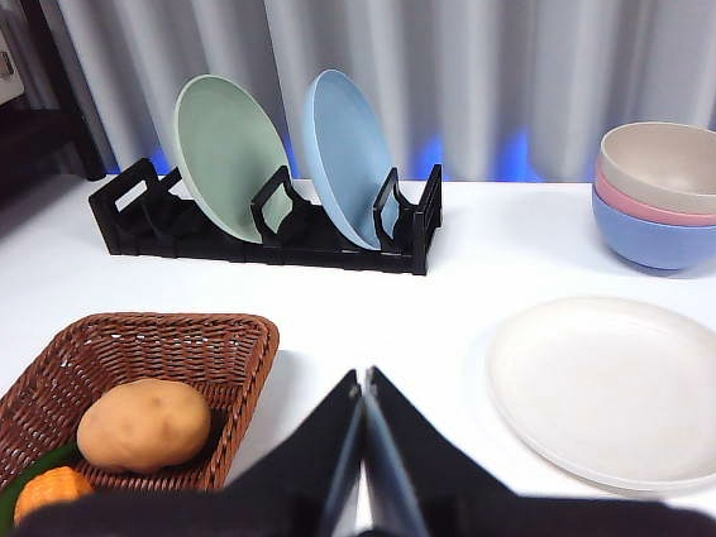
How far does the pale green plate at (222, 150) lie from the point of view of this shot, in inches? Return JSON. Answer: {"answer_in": 26.3}
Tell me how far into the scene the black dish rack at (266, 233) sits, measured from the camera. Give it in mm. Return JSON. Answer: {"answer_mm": 660}
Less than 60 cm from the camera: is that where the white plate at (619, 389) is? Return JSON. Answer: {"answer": true}
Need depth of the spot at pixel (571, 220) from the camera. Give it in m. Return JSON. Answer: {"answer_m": 0.694}
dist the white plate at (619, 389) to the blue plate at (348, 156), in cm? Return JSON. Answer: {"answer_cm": 37.1}
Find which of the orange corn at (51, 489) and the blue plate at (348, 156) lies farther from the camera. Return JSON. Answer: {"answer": "blue plate"}
